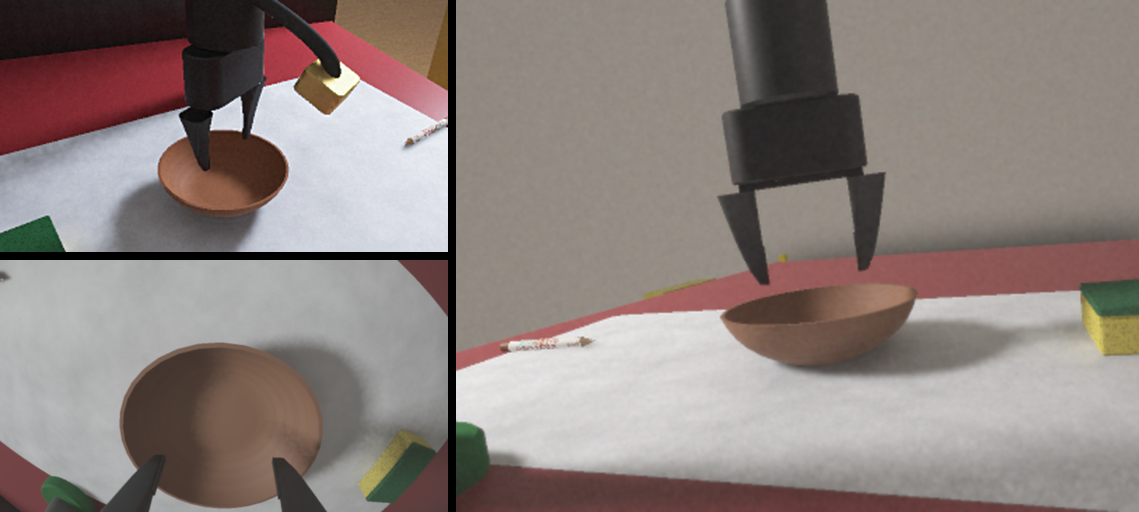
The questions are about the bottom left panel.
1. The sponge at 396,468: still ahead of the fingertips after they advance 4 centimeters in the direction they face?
no
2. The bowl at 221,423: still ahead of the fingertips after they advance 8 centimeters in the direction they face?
no
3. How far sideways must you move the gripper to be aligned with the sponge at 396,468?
The left/right gap between the gripper fingers and the sponge at 396,468 measures 7.2 inches right.
